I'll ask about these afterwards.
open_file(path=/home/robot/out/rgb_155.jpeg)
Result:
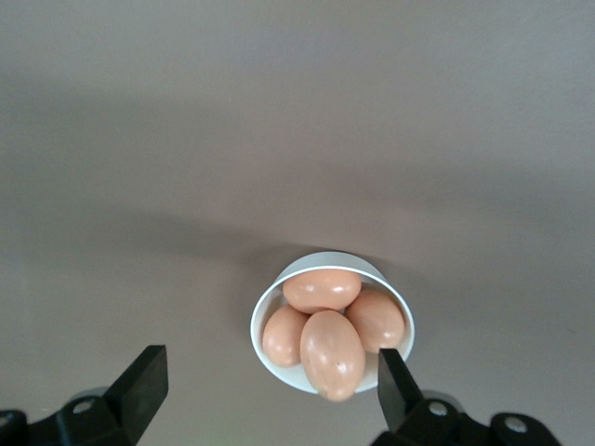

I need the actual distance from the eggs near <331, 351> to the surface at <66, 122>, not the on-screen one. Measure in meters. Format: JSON {"estimate_m": 0.248}
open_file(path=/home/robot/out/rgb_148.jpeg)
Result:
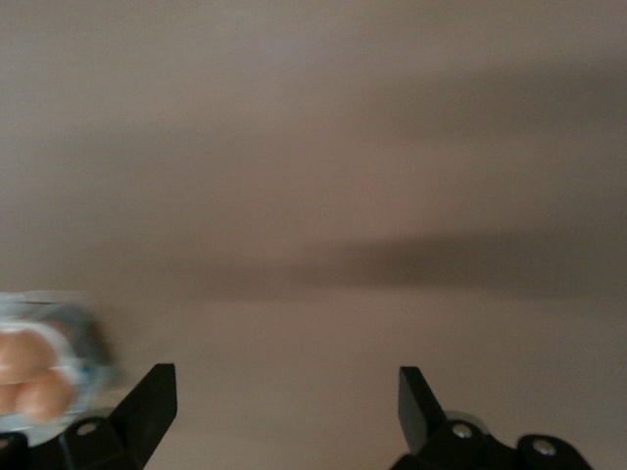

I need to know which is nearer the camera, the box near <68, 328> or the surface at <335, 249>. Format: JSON {"estimate": "surface at <335, 249>"}
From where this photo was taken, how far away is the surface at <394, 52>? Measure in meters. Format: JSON {"estimate_m": 0.191}
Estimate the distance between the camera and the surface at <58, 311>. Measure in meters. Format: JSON {"estimate_m": 0.324}
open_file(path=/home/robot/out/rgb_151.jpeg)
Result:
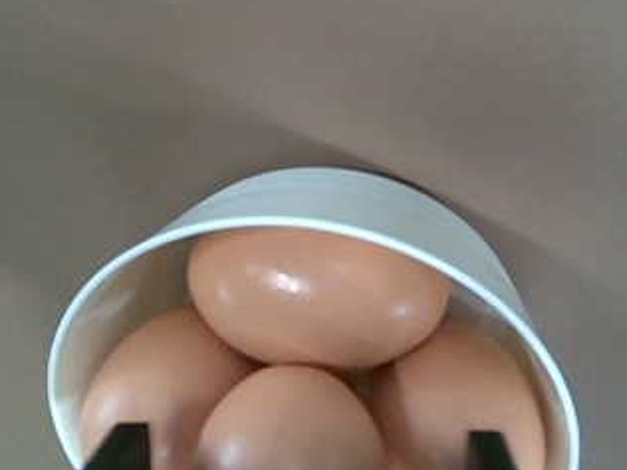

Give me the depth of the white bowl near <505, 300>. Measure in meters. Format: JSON {"estimate_m": 0.150}
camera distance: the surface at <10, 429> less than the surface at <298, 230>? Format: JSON {"estimate": false}
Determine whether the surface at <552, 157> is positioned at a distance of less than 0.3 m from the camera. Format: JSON {"estimate": true}
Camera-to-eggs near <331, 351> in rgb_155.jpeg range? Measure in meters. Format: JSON {"estimate_m": 0.237}
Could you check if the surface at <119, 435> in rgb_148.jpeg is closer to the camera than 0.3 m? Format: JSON {"estimate": true}
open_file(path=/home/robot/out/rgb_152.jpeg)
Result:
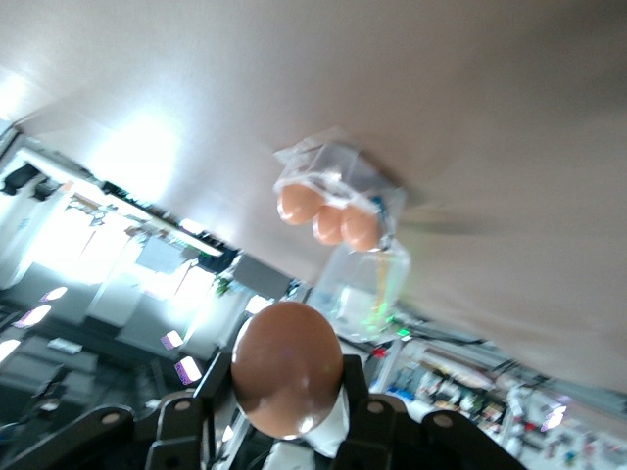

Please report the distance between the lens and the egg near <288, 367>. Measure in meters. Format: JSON {"estimate_m": 0.148}
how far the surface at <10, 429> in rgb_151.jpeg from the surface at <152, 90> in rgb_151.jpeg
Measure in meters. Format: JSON {"estimate_m": 0.135}
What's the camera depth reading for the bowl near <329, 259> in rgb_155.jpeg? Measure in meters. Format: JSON {"estimate_m": 0.259}
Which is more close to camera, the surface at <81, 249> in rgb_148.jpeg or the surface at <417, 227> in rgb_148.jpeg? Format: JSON {"estimate": "surface at <417, 227> in rgb_148.jpeg"}
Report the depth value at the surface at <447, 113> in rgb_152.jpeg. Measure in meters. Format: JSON {"estimate_m": 0.211}
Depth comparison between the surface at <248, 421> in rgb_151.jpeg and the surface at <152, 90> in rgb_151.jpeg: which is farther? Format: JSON {"estimate": "surface at <152, 90> in rgb_151.jpeg"}
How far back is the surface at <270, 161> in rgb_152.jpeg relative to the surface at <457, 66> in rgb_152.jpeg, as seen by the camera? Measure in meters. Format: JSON {"estimate_m": 0.231}
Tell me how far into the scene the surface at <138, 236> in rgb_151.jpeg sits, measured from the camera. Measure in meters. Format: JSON {"estimate_m": 0.207}
